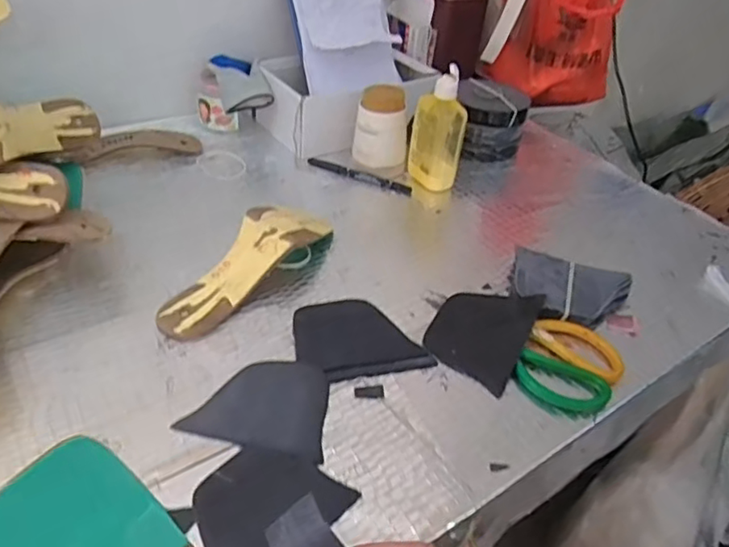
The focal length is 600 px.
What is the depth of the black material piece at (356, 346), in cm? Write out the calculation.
Edge pixels: (296, 359), (413, 341)
Actual size ≈ 10.9 cm
Apparent size = sqrt((413 - 296)^2 + (359 - 341)^2) = 118 px
Distance from the camera = focal length * actual size / apparent size = 600 * 10.9 / 118 = 55.4 cm
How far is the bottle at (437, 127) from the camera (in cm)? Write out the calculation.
Edge pixels: (452, 62), (428, 190)
Actual size ≈ 16.2 cm
Apparent size = sqrt((452 - 428)^2 + (190 - 62)^2) = 130 px
Distance from the camera = focal length * actual size / apparent size = 600 * 16.2 / 130 = 74.8 cm
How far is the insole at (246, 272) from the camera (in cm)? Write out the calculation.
Edge pixels: (158, 329), (303, 213)
Actual size ≈ 18.6 cm
Apparent size = sqrt((303 - 158)^2 + (329 - 213)^2) = 186 px
Distance from the camera = focal length * actual size / apparent size = 600 * 18.6 / 186 = 60.0 cm
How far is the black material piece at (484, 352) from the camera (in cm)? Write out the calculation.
Edge pixels: (544, 296), (496, 397)
Actual size ≈ 10.5 cm
Apparent size = sqrt((544 - 496)^2 + (397 - 296)^2) = 112 px
Distance from the camera = focal length * actual size / apparent size = 600 * 10.5 / 112 = 56.2 cm
